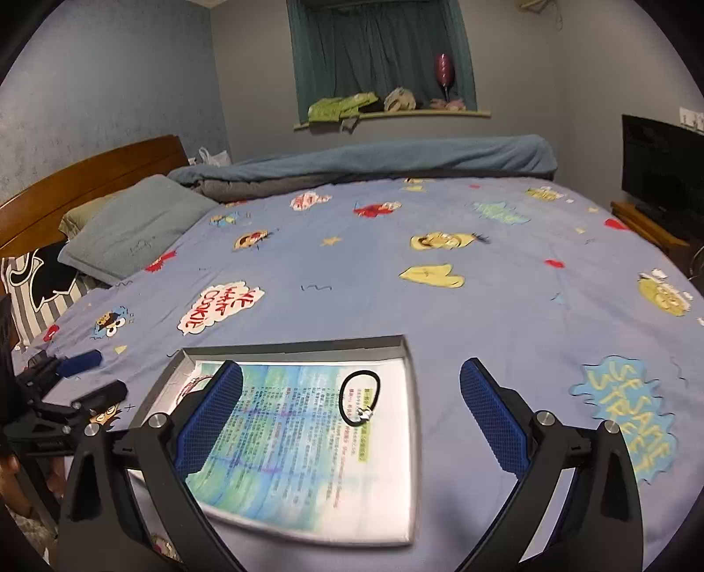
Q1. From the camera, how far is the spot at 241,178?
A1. 1.116 m

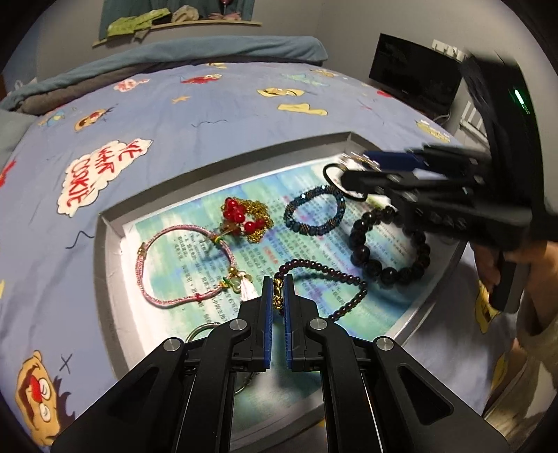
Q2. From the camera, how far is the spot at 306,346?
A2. 0.070 m

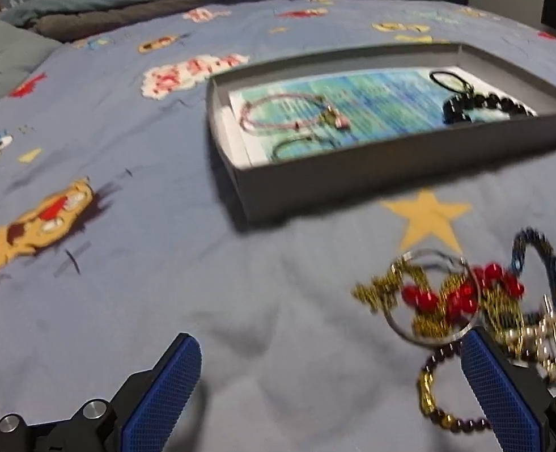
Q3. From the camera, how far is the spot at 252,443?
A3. 0.113 m

